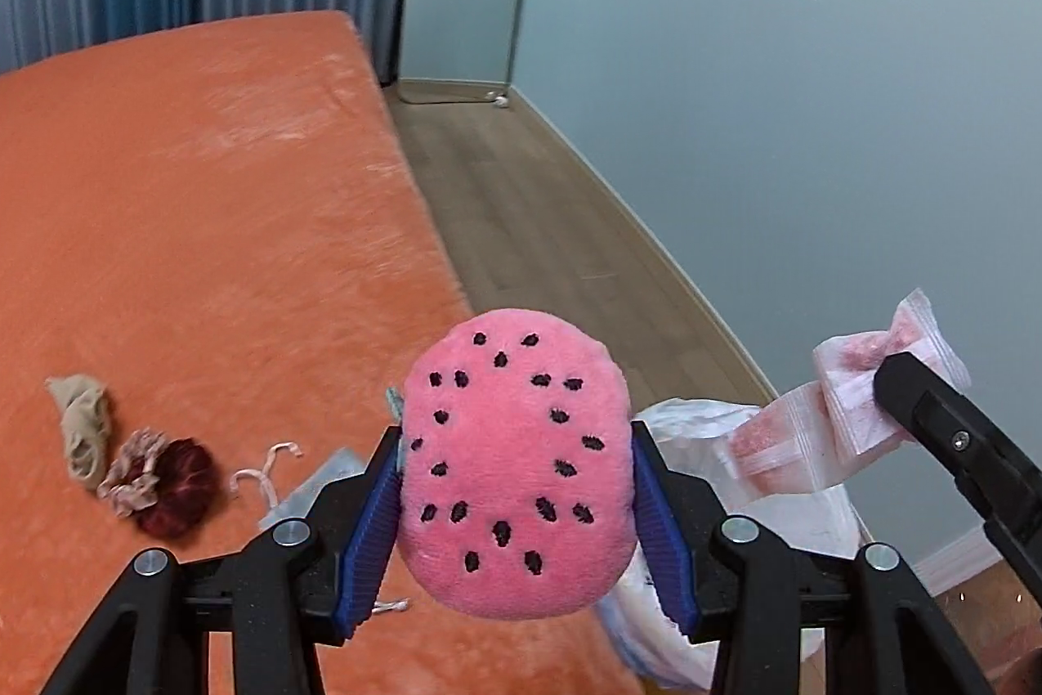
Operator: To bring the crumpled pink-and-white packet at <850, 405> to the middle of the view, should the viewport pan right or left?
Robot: right
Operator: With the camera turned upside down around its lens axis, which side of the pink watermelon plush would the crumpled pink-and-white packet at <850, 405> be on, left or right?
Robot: left
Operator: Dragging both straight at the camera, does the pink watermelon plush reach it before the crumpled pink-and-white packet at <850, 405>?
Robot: yes
